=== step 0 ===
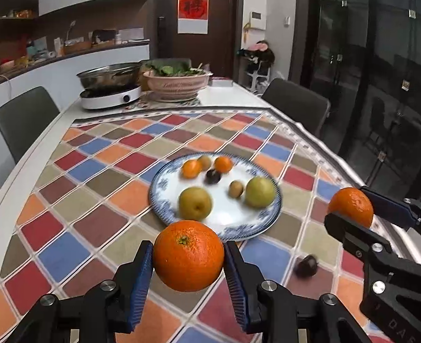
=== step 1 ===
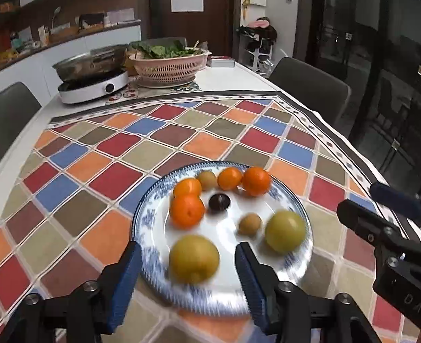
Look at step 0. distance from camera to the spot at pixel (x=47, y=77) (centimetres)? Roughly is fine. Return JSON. {"estimate_cm": 121}
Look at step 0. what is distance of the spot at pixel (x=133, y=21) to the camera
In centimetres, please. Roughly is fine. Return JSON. {"estimate_cm": 156}
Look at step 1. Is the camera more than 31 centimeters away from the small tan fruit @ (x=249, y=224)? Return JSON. {"estimate": false}
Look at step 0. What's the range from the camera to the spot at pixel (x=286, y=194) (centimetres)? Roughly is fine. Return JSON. {"estimate_cm": 37}
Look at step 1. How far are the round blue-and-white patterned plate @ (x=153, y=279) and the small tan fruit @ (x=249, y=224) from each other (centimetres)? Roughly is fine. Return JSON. {"estimate_cm": 12}
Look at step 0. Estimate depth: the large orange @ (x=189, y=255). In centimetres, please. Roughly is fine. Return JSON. {"estimate_cm": 9}
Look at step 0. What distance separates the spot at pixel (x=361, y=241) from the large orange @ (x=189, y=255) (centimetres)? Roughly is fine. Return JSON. {"estimate_cm": 10}
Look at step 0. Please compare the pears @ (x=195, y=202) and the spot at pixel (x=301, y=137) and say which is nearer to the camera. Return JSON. {"estimate": "pears @ (x=195, y=202)"}
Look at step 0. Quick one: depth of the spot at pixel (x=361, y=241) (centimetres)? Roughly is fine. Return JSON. {"estimate_cm": 10}
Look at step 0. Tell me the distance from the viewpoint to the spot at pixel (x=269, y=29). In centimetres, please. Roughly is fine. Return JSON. {"estimate_cm": 184}
